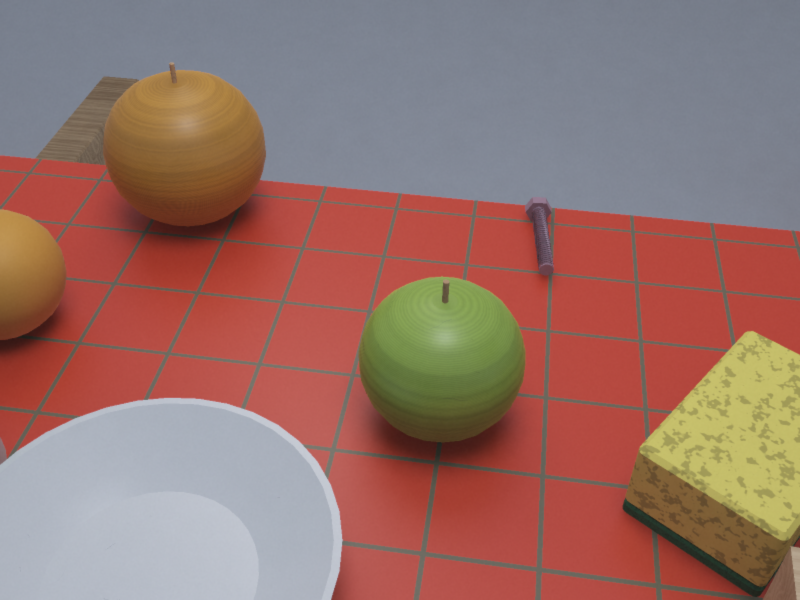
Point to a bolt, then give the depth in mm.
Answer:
[541,232], 477 mm

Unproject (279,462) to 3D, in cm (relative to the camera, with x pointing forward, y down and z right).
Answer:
(34.9, 6.3, -4.7)

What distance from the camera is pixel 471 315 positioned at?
35.0 cm

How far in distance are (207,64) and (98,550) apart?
2392 millimetres

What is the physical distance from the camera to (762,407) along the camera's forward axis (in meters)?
0.35

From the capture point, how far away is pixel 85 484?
1.154 feet

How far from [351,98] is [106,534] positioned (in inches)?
85.68

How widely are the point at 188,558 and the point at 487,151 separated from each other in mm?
1977

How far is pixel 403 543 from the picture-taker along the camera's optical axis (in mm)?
345

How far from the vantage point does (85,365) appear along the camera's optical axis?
1.358 ft

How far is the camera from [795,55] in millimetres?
2643

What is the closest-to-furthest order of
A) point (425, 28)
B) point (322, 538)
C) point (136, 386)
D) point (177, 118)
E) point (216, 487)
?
point (322, 538), point (216, 487), point (136, 386), point (177, 118), point (425, 28)

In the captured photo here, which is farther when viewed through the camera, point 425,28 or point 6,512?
point 425,28

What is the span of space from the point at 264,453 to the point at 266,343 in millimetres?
83

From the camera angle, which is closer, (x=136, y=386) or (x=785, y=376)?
(x=785, y=376)

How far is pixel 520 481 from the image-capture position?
0.37m

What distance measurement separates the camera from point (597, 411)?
1.300 ft

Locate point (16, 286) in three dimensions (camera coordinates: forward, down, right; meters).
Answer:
(0.394, -0.006, -0.168)
